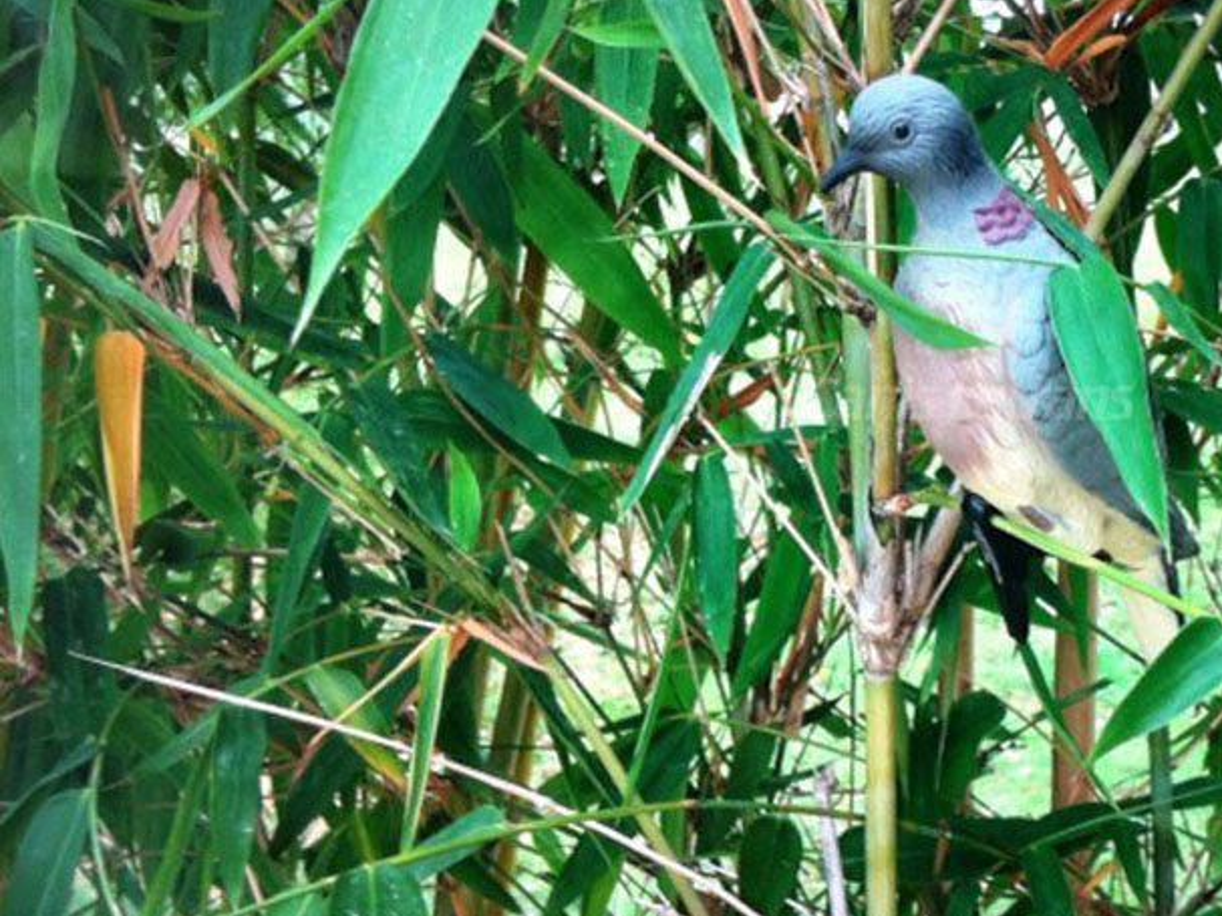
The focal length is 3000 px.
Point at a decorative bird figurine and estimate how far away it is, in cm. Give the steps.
Position in the image: (1007, 377)
Edges: (886, 79), (1148, 655)
Span in pixels = √((1148 − 886)² + (655 − 79)²) = 633 px
Physical span ≈ 25.2 cm
Depth = focal length × physical span ÷ span in pixels = 3000 × 25.2 ÷ 633 = 119.4 cm
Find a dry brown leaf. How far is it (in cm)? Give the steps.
Position in the image: (121, 429)
Edges: (117, 333), (127, 578)
Span in pixels = √((127 − 117)² + (578 − 333)²) = 245 px
Physical span ≈ 9.9 cm
Depth = focal length × physical span ÷ span in pixels = 3000 × 9.9 ÷ 245 = 121.2 cm
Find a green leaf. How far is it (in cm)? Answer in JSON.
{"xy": [413, 41], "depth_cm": 97.3}
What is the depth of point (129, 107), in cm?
139.5
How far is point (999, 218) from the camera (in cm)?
120.4
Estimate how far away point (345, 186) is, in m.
0.962
